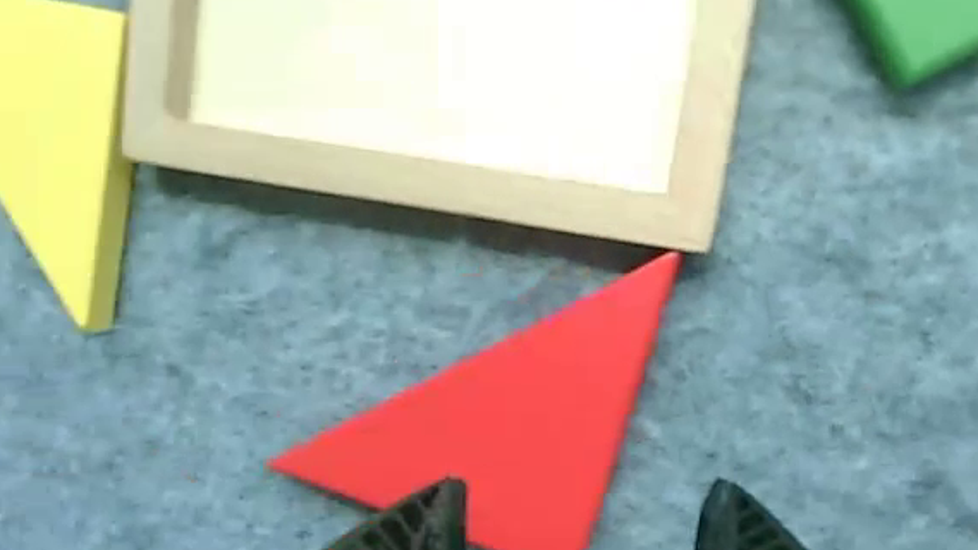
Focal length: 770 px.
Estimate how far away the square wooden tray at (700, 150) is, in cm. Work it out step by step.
Physical size ≈ 12.4 cm
Edges: (130, 12), (737, 99)
Size in the image = √((737 − 130)² + (99 − 12)²) = 613 px
Depth = focal length × physical size / size in the image = 770 × 12.4 / 613 = 15.6 cm
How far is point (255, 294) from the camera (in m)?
0.173
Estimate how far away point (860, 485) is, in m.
0.151
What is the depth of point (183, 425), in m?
0.179
